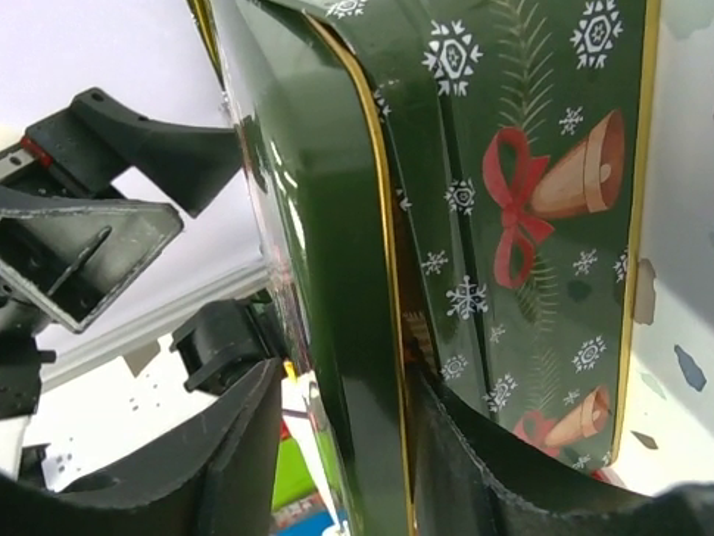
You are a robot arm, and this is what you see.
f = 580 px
1. distance camera pixel (x=47, y=47)
I need it in mm. No need to be exact. Reply in plain English.
569mm or so.
2. For this image, is pixel (x=579, y=186) less than 240mm away from the camera?
Yes
3. Which is nearer to us in this shot, pixel (x=652, y=61) or pixel (x=389, y=480)? Reply in plain English.
Pixel (x=652, y=61) is nearer.
4. Quick one: depth of pixel (x=602, y=80)? I need it in mm. No need to be exact. Reply in plain English.
Around 108mm.
5. Compute the depth of pixel (x=649, y=143) in camera coordinates. I need it in mm. No need to be exact. Reply in plain English.
It's 119mm away.
6. How far is pixel (x=389, y=480) away from pixel (x=652, y=61)? I need it in mm. No need to be exact. Reply in plain English.
~103mm
